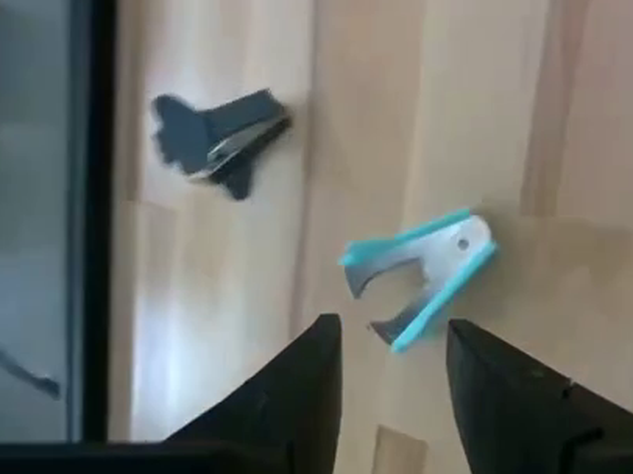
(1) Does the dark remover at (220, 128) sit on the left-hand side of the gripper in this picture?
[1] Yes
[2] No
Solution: 1
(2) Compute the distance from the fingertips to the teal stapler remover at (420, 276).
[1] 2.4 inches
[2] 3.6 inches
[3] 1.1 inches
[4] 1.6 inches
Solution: 2
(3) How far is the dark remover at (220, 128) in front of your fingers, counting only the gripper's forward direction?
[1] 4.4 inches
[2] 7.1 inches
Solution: 1
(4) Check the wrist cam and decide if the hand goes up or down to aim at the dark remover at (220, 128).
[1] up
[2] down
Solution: 1
